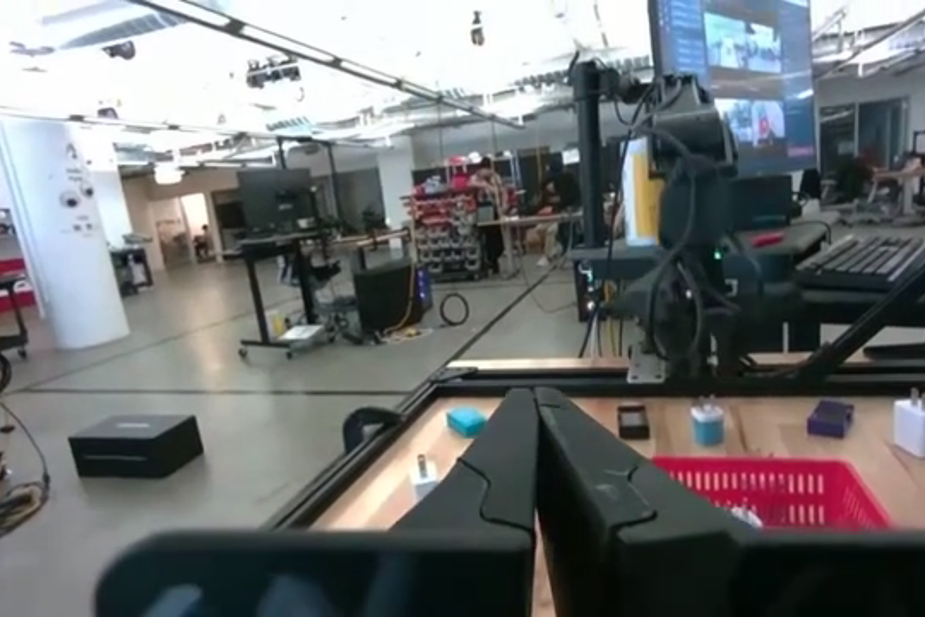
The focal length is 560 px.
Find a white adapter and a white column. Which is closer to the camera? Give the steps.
White adapter: at (917, 413), depth: about 52.7 cm
White column: at (38, 146), depth: about 442.6 cm
Depths: 52.7 < 442.6
Answer: white adapter
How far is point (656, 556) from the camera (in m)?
0.050
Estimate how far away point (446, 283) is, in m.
5.537
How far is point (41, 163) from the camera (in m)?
4.443
